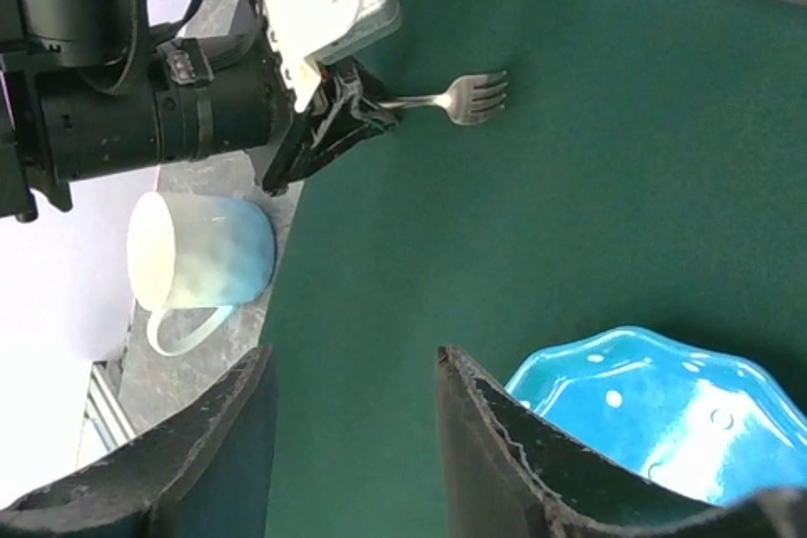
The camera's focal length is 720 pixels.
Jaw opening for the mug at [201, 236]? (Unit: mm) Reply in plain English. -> To grasp the mug at [201, 236], the gripper must open about 112 millimeters.
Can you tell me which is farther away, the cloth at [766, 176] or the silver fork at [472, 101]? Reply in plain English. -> Between the cloth at [766, 176] and the silver fork at [472, 101], the object deeper in the scene is the silver fork.
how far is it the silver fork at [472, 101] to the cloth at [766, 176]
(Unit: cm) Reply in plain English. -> The silver fork at [472, 101] and the cloth at [766, 176] are 15.6 centimeters apart.
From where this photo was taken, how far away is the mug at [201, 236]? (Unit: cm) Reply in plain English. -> The estimated depth of the mug at [201, 236] from the camera is 52.5 centimeters.
